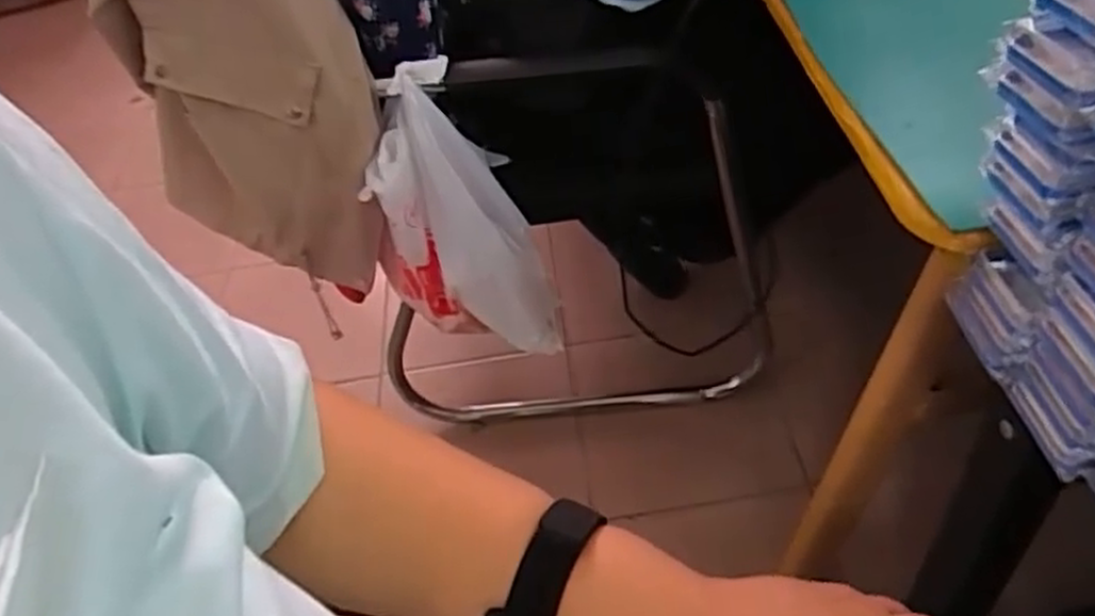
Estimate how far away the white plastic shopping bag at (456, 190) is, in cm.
91.8
